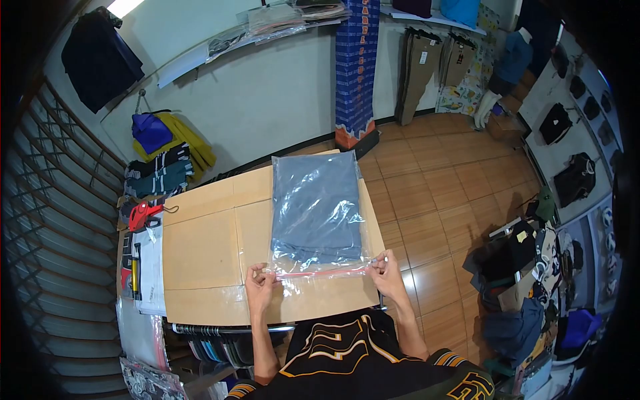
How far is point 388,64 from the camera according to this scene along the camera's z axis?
54.64 inches

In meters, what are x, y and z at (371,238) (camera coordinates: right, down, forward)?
(0.154, 0.094, 0.555)

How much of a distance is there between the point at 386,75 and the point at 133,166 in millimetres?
2059

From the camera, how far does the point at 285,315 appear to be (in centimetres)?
51.6

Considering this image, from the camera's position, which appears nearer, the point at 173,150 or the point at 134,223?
the point at 134,223

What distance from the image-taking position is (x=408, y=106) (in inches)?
63.65

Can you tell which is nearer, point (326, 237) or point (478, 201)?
point (326, 237)

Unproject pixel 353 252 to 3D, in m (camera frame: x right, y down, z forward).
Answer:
(0.101, 0.127, 0.530)

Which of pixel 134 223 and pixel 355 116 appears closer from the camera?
pixel 134 223

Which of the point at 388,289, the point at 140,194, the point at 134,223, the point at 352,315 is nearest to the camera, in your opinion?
the point at 388,289

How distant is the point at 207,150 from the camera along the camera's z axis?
1546mm

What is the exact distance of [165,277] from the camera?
0.585 m

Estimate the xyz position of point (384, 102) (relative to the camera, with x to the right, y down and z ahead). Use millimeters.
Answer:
(633, -951, 1662)

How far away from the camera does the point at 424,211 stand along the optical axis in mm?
1533

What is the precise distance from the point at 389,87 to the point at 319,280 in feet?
5.920

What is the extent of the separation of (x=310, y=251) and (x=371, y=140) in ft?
4.875

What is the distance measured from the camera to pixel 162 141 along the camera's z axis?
1117 mm

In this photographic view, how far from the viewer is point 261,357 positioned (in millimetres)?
384

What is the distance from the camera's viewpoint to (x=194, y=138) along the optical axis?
135.7 centimetres

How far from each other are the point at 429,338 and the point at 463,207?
1143 mm

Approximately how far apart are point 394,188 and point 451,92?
1378mm

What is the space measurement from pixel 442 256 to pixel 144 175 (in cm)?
217.2

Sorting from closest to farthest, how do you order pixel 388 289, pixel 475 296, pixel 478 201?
pixel 388 289 → pixel 475 296 → pixel 478 201
